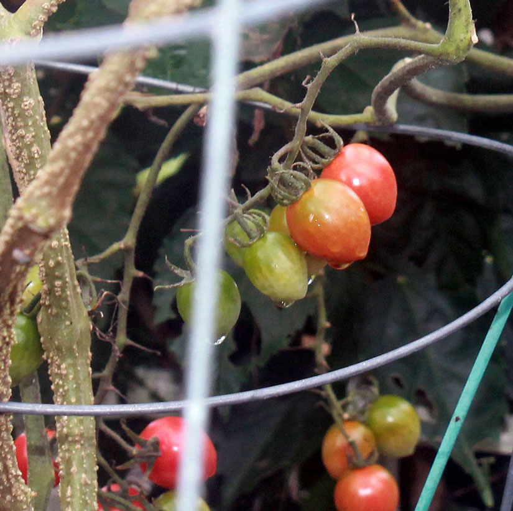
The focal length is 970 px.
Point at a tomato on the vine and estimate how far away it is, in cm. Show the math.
Location: (330, 223)
Edges: (305, 192), (361, 258)
Apparent size = √((361 − 305)² + (258 − 192)²) = 87 px
True size ≈ 3.6 cm
Distance from the camera = focal length × true size / apparent size = 970 × 3.6 / 87 = 40.1 cm
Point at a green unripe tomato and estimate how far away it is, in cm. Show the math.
Location: (222, 303)
Edges: (176, 297), (240, 308)
Apparent size = √((240 − 176)² + (308 − 297)²) = 65 px
True size ≈ 2.8 cm
Distance from the camera = focal length × true size / apparent size = 970 × 2.8 / 65 = 41.8 cm
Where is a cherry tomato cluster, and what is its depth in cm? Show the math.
Location: (305, 233)
Edges: (186, 322), (391, 167)
Apparent size = √((391 − 186)² + (322 − 167)²) = 257 px
True size ≈ 10.9 cm
Distance from the camera = focal length × true size / apparent size = 970 × 10.9 / 257 = 41.1 cm
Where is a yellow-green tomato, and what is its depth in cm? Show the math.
Location: (25, 349)
Edges: (18, 384), (29, 317)
Apparent size = √((29 − 18)² + (384 − 317)²) = 68 px
True size ≈ 2.9 cm
Distance from the camera = focal length × true size / apparent size = 970 × 2.9 / 68 = 41.4 cm
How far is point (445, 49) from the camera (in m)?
0.39
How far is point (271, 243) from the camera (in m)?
0.41
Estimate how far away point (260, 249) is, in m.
0.41
